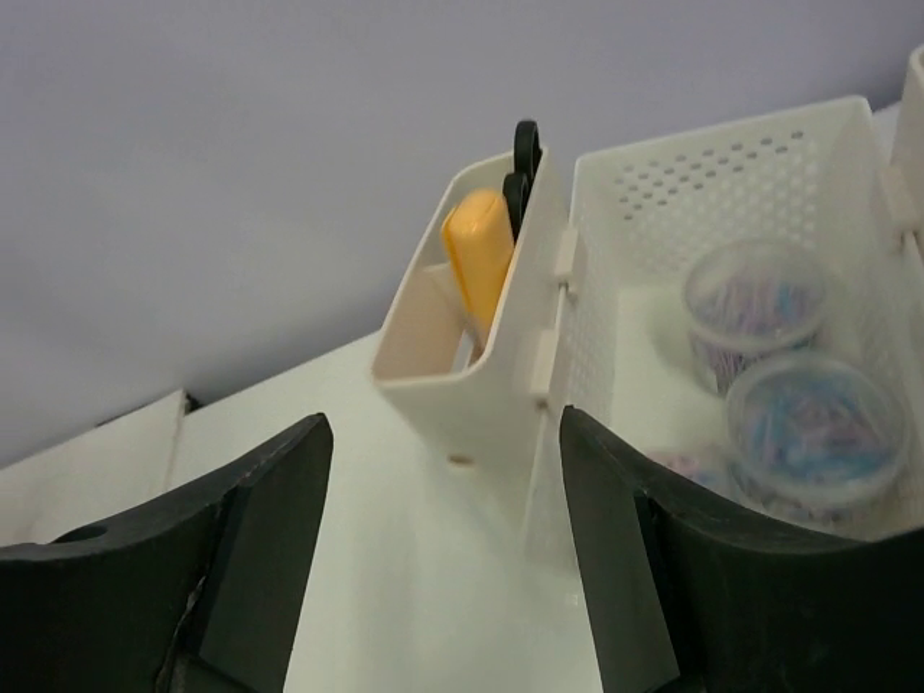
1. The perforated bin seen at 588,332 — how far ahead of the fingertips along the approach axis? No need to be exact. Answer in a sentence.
For the fingertips to be even with the perforated bin seen at 588,332, the arm must advance 0.09m.
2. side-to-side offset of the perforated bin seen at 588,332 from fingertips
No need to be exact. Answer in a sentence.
Laterally, the perforated bin seen at 588,332 lies away from the gripper tips by 0.06m to the right.
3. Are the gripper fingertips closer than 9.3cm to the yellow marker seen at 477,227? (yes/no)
yes
